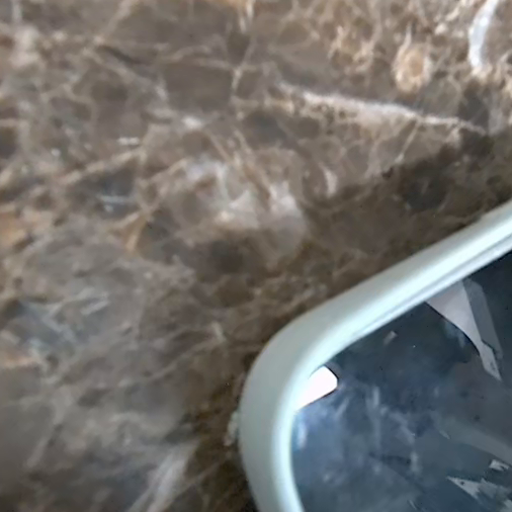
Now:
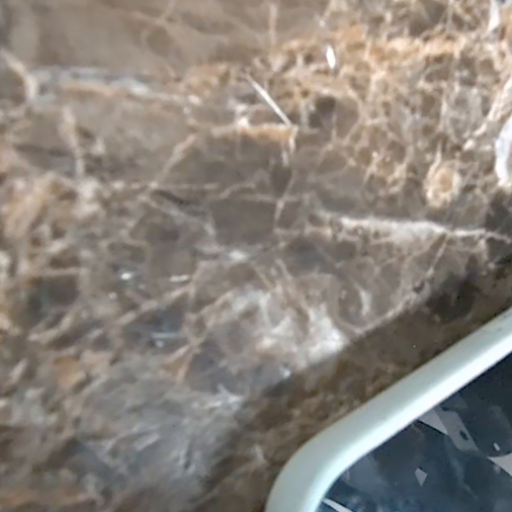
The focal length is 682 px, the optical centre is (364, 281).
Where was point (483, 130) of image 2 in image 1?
[455, 14]
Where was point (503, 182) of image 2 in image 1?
[477, 71]
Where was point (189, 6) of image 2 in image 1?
out of view
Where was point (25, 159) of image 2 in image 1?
out of view
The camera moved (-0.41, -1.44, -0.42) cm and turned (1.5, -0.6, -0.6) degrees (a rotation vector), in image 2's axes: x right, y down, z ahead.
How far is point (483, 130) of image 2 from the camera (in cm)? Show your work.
In image 1: (455, 14)
Lens distortion: small, but non-square pixels can throw off triangulation
Depth: about 12.5 cm
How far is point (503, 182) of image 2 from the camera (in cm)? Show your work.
In image 1: (477, 71)
Lens distortion: small, but non-square pixels can throw off triangulation
Depth: about 12.7 cm
